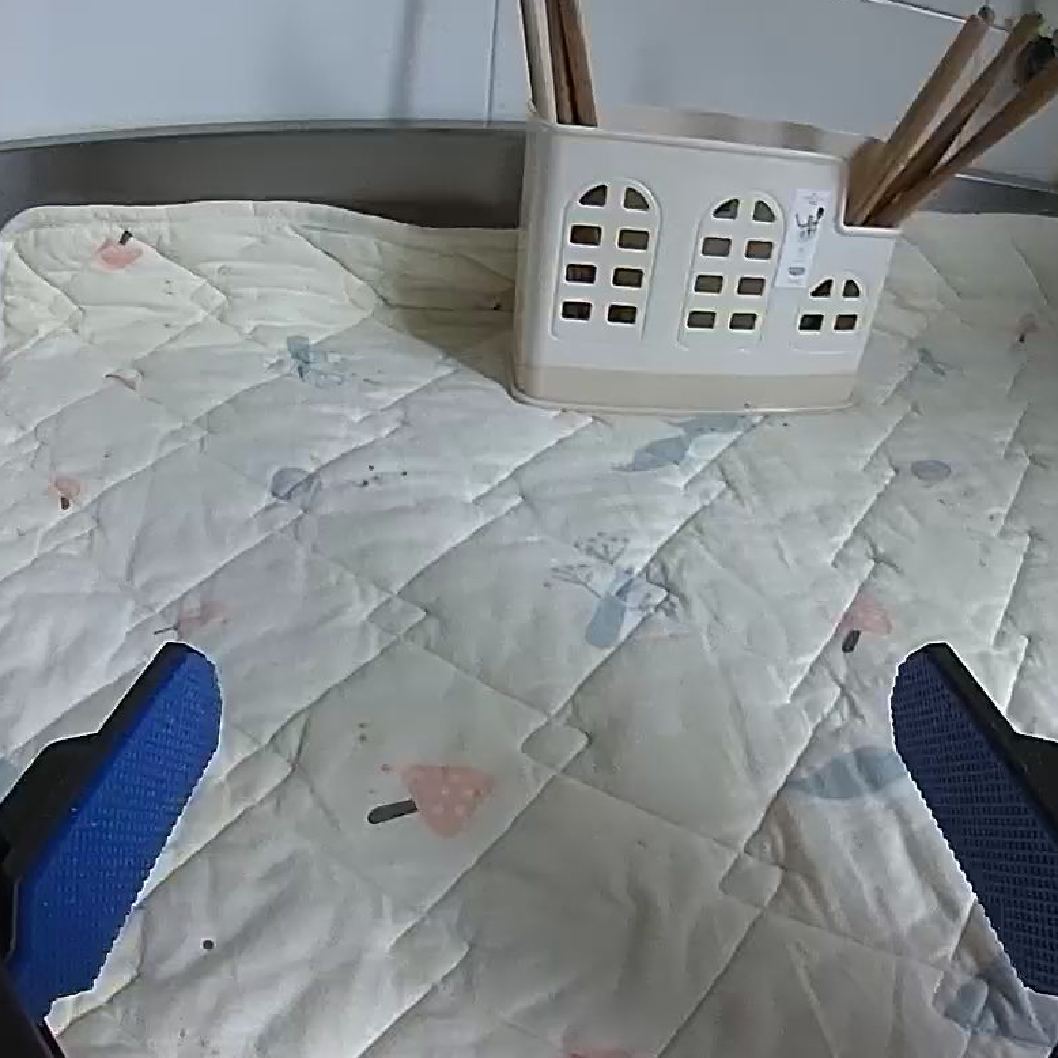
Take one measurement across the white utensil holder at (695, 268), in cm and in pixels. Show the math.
True span ≈ 15.6 cm
Opposite edges: (698, 411), (716, 114)
Apparent span = √((716 - 698)² + (411 - 114)²) = 298 px
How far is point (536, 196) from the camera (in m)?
0.37
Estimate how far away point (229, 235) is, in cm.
44.6
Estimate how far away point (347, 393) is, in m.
0.41
